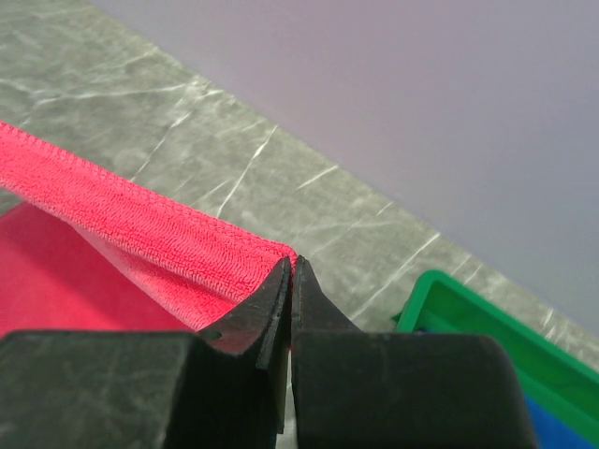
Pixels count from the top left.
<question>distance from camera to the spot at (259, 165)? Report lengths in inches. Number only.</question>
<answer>17</answer>
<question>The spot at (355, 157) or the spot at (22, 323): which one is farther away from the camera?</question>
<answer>spot at (355, 157)</answer>
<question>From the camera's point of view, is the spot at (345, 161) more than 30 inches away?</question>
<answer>No.</answer>
